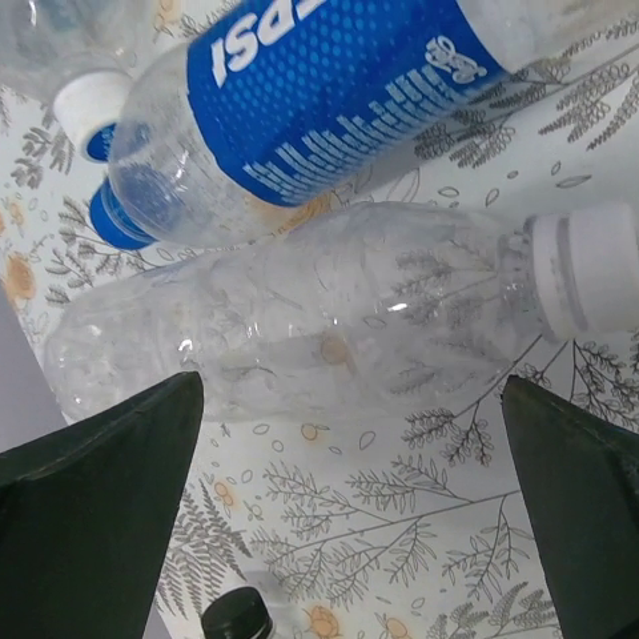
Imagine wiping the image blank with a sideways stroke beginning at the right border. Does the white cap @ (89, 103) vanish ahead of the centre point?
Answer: no
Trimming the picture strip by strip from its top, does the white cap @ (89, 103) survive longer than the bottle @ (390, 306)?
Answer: no
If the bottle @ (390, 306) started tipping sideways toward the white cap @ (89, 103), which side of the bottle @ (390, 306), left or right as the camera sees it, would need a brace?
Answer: left
